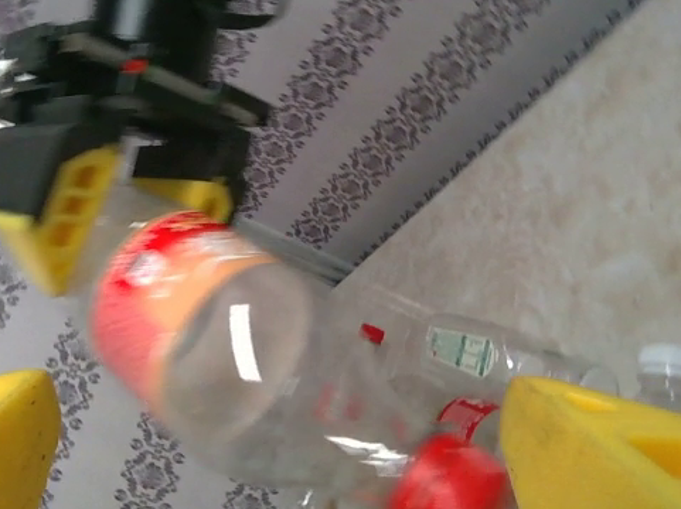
Which way, up or down in the wrist camera picture, should the jaws move so they point straight at the red cap at [443, 494]?
Down

What distance along the pointing axis separates the jaws from the red cap at [443, 494]? (in meters) No need to be exact.
Roughly 0.01 metres

Could you work out how far sideways the hand needs to shift to line up with the red cap at [443, 494]? (in meters) No need to be exact.
Right 0.03 metres

